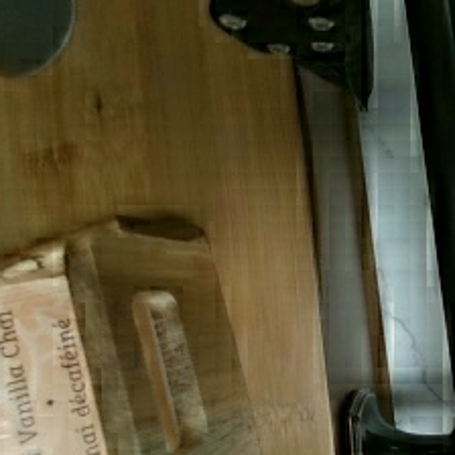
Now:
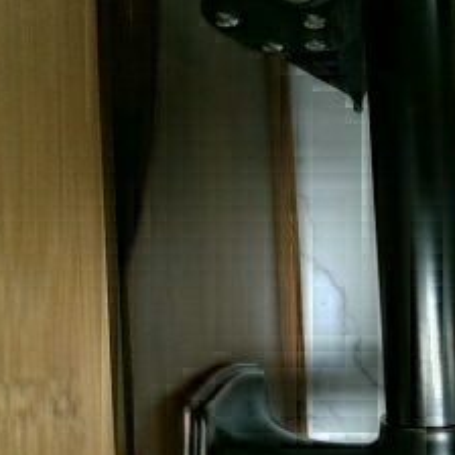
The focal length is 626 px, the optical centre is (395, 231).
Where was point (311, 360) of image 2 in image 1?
[394, 385]
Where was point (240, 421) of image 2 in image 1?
[372, 424]
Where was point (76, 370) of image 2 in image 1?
[310, 398]
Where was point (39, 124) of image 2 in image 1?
[283, 277]
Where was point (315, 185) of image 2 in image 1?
[388, 262]
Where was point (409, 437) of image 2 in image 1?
out of view
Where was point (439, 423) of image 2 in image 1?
out of view
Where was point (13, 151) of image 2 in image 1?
[271, 291]
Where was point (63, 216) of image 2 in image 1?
[299, 322]
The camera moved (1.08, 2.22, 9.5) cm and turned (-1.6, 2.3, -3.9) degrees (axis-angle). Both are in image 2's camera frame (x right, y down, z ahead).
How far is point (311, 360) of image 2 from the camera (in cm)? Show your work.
Same point in image 1: (394, 385)
Lens distortion: small
With the camera's turn undone = (394, 385) rotated by (1.6, -2.3, 3.9) degrees = (359, 365)
Disparity in x = 359 - 311 = 48 px
Pixels from centre = 359 - 395 = -36 px
Depth = (focal length * move right - pixels from centre * move ahead) / disparity = (626 * 1.08 - (-36) * 9.5) / 48 = (676.08 - (-342)) / 48 = 1018.08 / 48 = 21.2 cm
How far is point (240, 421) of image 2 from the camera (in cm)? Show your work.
Same point in image 1: (372, 424)
Lens distortion: small
With the camera's turn undone = (372, 424) rotated by (1.6, -2.3, 3.9) degrees = (335, 403)
Disparity in x = 335 - 240 = 95 px
Pixels from centre = 335 - 395 = -60 px
Depth = (focal length * move right - pixels from centre * move ahead) / disparity = (626 * 1.08 - (-60) * 9.5) / 95 = (676.08 - (-570)) / 95 = 1246.08 / 95 = 13.1 cm
